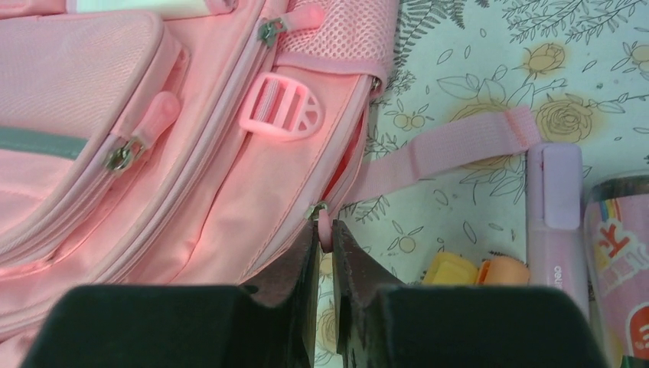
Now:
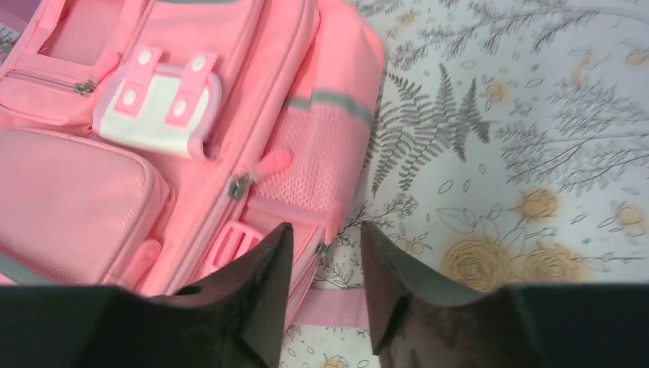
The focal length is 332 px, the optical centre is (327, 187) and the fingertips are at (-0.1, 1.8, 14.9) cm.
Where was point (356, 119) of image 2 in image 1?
out of view
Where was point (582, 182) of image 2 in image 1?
[591, 29]
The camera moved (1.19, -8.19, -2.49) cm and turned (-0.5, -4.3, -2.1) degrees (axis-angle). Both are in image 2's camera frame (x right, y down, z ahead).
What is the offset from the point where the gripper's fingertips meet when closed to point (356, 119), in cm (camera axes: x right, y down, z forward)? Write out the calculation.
In image 1: out of view, so can't triangulate
Depth by eye ≈ 22.3 cm
Right of the camera = (x − centre x) × depth / focal length = (356 − 327) × 22.3 / 332 = 1.9 cm
Down from the camera = (y − centre y) × depth / focal length = (119 − 187) × 22.3 / 332 = -4.6 cm
From the fingertips = (right, down, depth) − fingertips = (1.9, -4.6, 22.3) − (-0.1, 1.8, 14.9) = (2.0, -6.4, 7.4) cm
Between the fingers? no
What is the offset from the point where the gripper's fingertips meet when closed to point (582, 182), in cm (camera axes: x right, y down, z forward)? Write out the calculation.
In image 1: (591, 29)
Lens distortion: small
Without the rotation = (591, 29) rotated by (0.5, 4.3, 2.1) degrees = (642, 26)
Shift in y = 26 − 182 = -156 px
Pixels from centre = 26 − 187 = -161 px
Depth = (focal length × move down − pixels from centre × move ahead) / shift = (332 × (-8.19) − (-161) × (-2.49)) / (-156) = (-2719.08 − 400.89) / (-156) = -3119.97 / (-156) = 20.0 cm
Right of the camera = (x − centre x) × depth / focal length = (582 − 327) × 20.0 / 332 = 15.4 cm
Down from the camera = (y − centre y) × depth / focal length = (182 − 187) × 20.0 / 332 = -0.3 cm
From the fingertips = (right, down, depth) − fingertips = (15.4, -0.3, 20.0) − (-0.1, 1.8, 14.9) = (15.5, -2.1, 5.1) cm
Between the fingers? no
